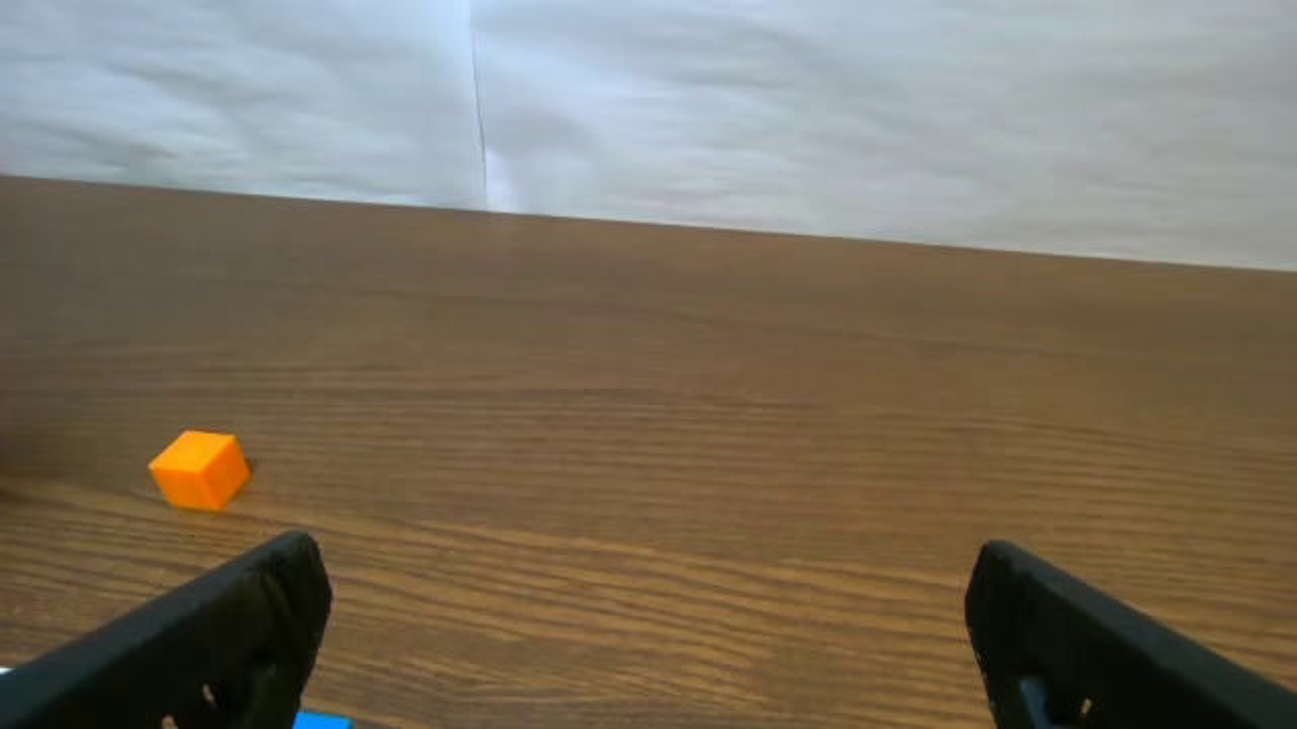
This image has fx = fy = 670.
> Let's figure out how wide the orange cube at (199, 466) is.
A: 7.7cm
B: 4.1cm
B
